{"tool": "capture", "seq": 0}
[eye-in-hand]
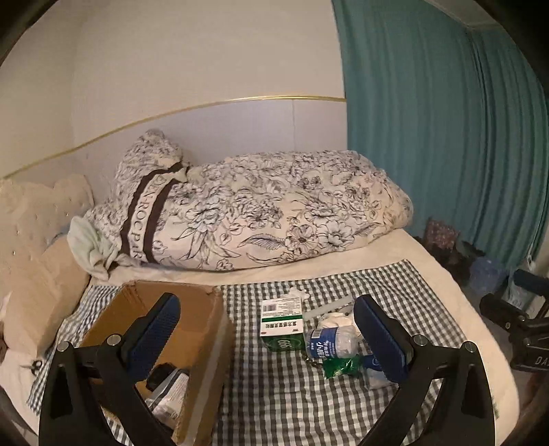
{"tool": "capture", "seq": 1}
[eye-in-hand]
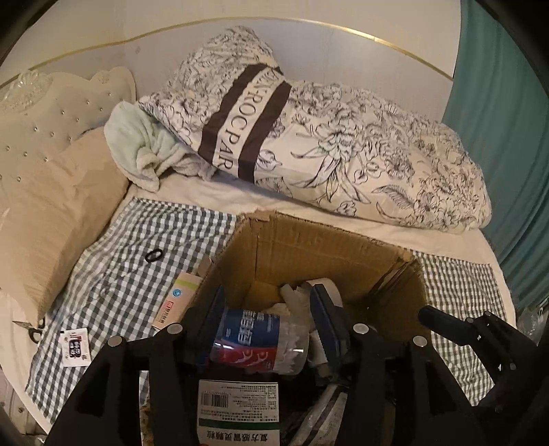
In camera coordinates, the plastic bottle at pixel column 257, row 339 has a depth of seventeen centimetres.
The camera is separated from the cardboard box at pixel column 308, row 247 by twenty-six centimetres.
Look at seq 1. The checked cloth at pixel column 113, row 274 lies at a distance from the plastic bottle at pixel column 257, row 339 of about thirty-one centimetres.
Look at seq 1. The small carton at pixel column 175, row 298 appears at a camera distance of twenty-nine centimetres.
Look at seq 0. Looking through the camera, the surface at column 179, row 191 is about sixty-six centimetres away.
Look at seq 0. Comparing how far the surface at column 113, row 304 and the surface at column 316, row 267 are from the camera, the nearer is the surface at column 113, row 304.
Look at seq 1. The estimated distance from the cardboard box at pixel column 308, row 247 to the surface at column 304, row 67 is one hundred five centimetres.
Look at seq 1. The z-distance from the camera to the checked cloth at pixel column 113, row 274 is thirty-one centimetres.
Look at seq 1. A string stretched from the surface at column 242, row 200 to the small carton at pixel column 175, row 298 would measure thirty centimetres.
